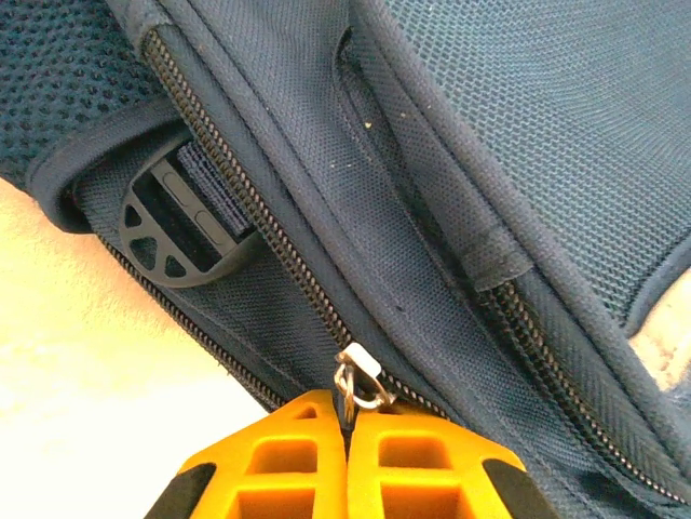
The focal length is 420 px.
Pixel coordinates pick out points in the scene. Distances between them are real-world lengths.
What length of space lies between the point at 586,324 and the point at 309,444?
52mm

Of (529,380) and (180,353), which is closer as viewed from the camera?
(529,380)

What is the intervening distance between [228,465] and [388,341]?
0.034m

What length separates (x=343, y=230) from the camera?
7.8cm

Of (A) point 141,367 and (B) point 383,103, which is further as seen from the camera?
(A) point 141,367

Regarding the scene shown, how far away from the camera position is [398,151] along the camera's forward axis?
82 mm

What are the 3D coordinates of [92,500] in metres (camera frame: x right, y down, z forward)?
(-0.072, 0.069, 0.121)

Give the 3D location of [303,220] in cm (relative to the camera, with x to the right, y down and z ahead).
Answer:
(-0.7, -0.7, 7.8)

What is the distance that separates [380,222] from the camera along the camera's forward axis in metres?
0.081

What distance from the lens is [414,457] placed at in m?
0.073

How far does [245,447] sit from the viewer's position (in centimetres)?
6.9

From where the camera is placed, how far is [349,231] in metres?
0.078

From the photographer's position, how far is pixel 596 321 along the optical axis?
0.073 meters

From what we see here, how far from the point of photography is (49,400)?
0.393 feet

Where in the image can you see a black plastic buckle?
[173,222]

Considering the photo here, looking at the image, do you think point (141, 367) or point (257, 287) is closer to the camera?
point (257, 287)

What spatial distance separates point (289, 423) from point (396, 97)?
2.44 inches

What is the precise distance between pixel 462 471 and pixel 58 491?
0.118 metres
